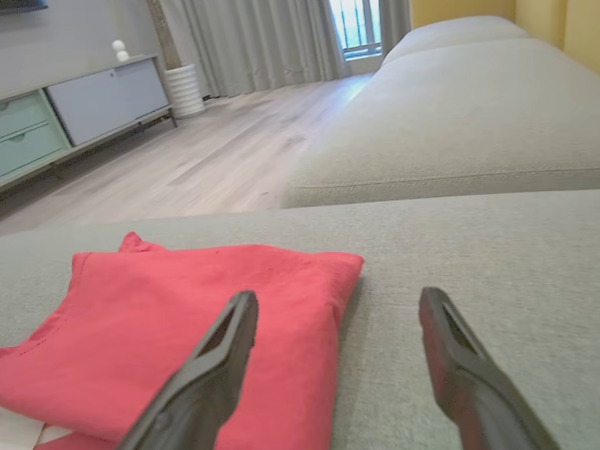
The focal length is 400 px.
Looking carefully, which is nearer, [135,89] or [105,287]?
[105,287]

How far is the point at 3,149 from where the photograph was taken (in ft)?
6.531

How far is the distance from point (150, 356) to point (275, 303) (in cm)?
6.4

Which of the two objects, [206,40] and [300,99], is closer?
[300,99]

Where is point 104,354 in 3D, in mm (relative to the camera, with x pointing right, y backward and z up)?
(-100, -204, -66)

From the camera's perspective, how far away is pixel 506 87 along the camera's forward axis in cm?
68.8

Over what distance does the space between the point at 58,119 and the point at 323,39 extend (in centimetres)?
222.8

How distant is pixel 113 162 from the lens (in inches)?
99.47

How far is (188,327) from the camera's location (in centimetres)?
19.7

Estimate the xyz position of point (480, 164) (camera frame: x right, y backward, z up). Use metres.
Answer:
(0.226, -0.493, 0.076)

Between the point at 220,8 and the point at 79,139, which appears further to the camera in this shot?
the point at 220,8

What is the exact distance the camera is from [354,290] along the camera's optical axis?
9.67 inches

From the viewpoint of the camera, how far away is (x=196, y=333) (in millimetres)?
192

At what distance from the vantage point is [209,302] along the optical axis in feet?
0.686

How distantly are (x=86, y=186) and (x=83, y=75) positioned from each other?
675mm

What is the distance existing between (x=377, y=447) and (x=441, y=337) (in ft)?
0.316

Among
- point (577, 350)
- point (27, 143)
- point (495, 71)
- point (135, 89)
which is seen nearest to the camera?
point (577, 350)

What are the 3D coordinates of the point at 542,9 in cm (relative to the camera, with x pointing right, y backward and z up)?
(89.3, -147.2, 79.8)

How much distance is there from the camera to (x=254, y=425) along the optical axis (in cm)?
14.8

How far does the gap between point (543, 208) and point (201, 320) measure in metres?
0.274

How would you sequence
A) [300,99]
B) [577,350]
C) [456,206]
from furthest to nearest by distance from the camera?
[300,99]
[456,206]
[577,350]

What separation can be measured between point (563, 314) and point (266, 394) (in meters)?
0.156

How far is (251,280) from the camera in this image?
221mm
